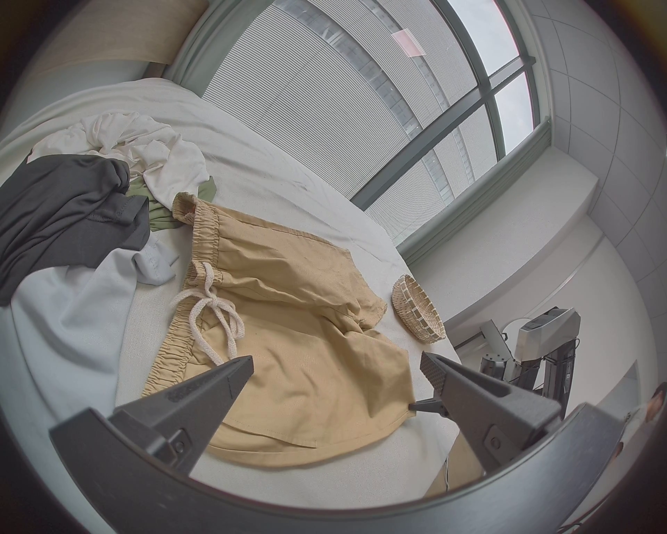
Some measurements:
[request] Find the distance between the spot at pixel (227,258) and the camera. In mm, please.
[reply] 186 millimeters
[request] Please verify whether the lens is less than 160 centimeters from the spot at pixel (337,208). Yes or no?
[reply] yes
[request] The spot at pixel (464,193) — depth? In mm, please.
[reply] 1466 millimeters
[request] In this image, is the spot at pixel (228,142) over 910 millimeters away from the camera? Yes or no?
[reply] no
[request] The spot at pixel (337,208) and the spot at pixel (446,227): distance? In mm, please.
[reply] 1466 millimeters
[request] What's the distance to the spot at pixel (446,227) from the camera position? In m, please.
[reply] 1.705 meters
